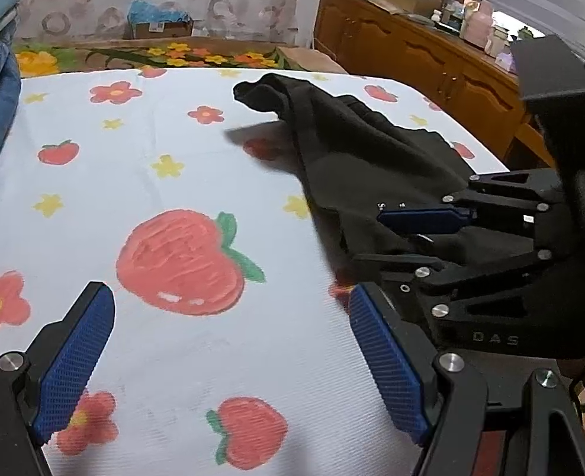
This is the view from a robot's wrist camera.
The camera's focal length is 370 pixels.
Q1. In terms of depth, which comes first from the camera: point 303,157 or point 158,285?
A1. Going with point 158,285.

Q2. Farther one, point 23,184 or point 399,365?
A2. The more distant is point 23,184.

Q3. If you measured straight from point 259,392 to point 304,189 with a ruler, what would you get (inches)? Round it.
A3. ~6 inches

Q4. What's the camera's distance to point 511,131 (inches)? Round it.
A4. About 44 inches from the camera.

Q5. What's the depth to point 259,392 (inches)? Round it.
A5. I'd estimate 6 inches.

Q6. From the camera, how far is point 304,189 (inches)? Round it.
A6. It's about 10 inches away.

